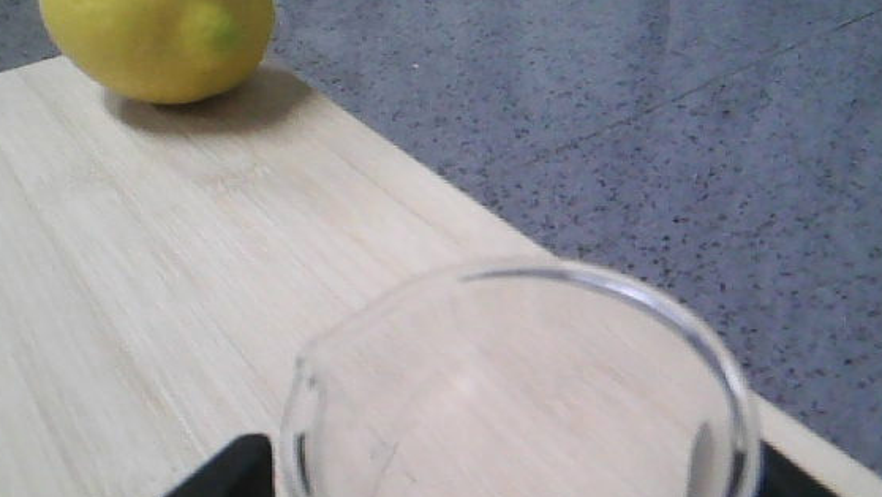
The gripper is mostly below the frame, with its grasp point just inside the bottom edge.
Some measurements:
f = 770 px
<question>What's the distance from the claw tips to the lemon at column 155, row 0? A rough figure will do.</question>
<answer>7 inches</answer>
